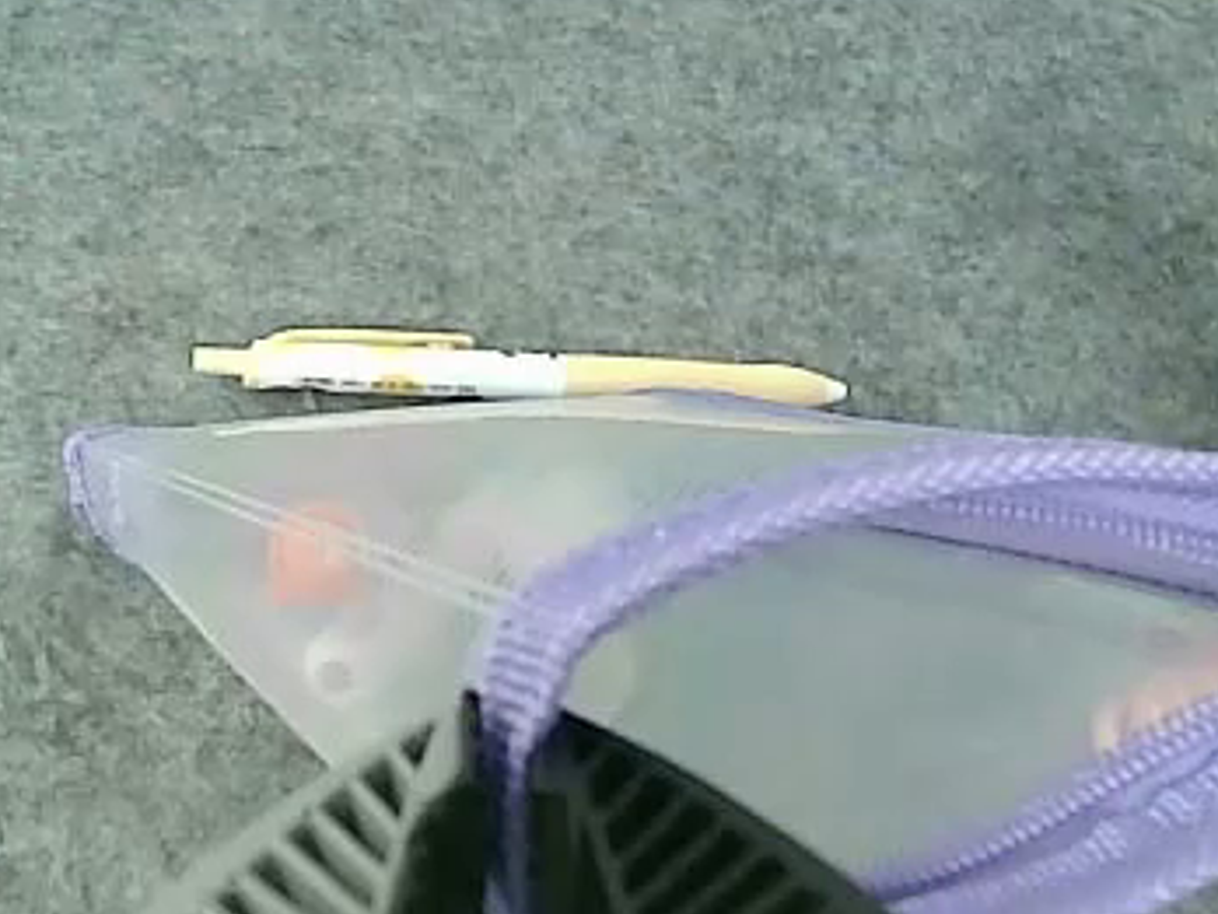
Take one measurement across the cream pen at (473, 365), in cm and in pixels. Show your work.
Physical span ≈ 14.4 cm
Endpoints: (194, 355), (837, 379)
Apparent span = √((837 - 194)² + (379 - 355)²) = 643 px
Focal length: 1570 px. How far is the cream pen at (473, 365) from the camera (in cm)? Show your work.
Distance from the camera = focal length × physical span / apparent span = 1570 × 14.4 / 643 = 35.2 cm
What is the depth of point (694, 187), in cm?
38.4
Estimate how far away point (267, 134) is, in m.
0.359
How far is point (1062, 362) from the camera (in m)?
0.390
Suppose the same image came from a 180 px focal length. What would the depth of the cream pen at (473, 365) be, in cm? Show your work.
Distance from the camera = focal length × physical span / apparent span = 180 × 14.4 / 643 = 4.0 cm
